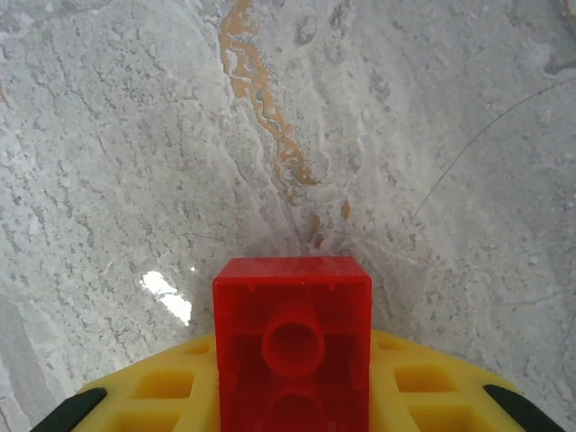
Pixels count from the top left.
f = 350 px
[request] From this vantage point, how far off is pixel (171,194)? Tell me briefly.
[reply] About 3.7 inches from the camera.
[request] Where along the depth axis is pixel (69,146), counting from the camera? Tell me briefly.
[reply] Roughly 3.7 inches from the viewpoint.
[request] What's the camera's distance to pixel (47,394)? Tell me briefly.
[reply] Approximately 3.9 inches.
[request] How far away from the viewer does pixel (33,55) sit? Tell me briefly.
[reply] Approximately 3.7 inches.
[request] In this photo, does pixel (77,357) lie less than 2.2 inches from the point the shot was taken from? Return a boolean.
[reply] false
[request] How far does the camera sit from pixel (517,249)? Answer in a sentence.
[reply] I'd say 3.6 inches.
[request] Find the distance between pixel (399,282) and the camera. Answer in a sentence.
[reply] Its depth is about 3.7 inches.
